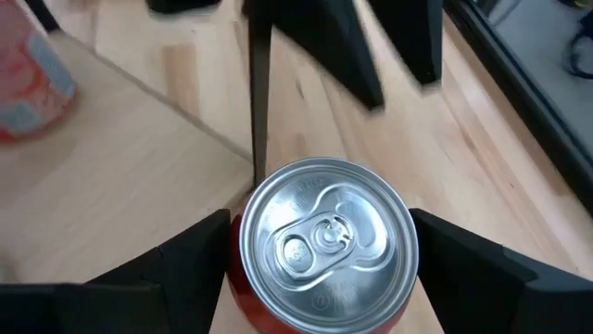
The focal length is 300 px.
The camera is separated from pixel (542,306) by 5.4 centimetres.
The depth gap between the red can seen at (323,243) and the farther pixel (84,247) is 7.2 centimetres.
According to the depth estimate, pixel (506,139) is 27.1 centimetres from the camera.
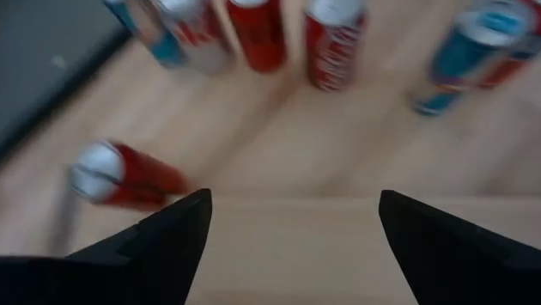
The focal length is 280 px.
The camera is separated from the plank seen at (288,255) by 27.9 centimetres.
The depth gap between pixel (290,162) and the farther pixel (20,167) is 5.7 centimetres.
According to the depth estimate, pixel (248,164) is 36.1 centimetres from the camera.
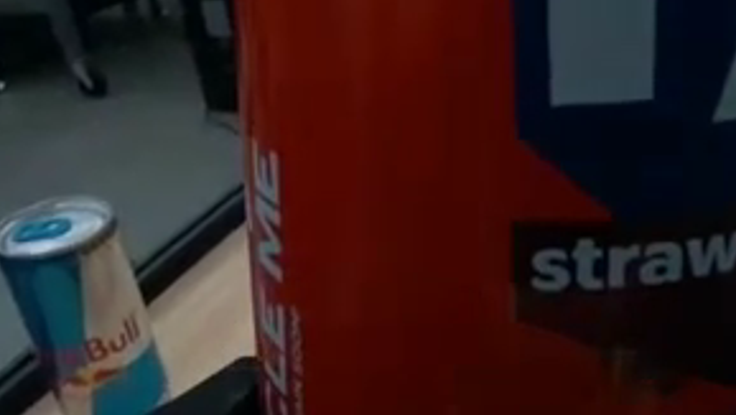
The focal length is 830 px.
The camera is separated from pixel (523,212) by 6.5 centimetres.
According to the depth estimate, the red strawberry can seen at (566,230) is 6.4 centimetres from the camera.
